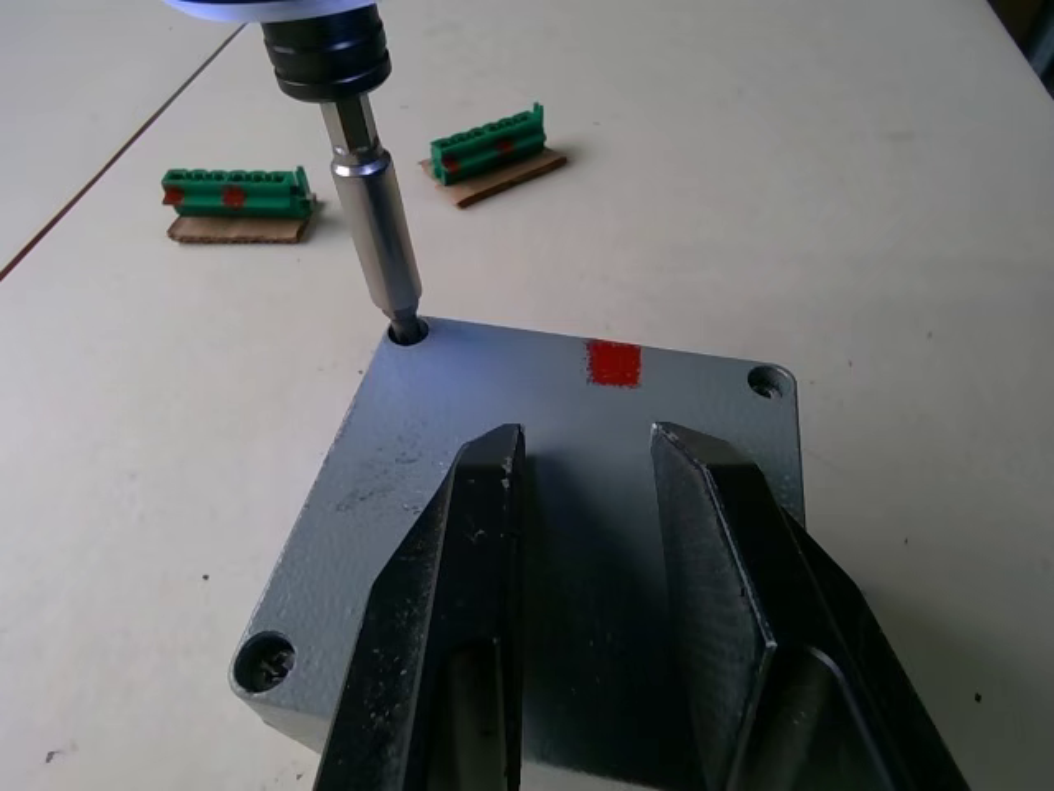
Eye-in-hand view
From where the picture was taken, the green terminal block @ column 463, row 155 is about 23.3 centimeters away.
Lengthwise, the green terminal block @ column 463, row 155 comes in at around 4.5 centimeters.
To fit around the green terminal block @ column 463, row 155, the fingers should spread 1.6 centimeters.
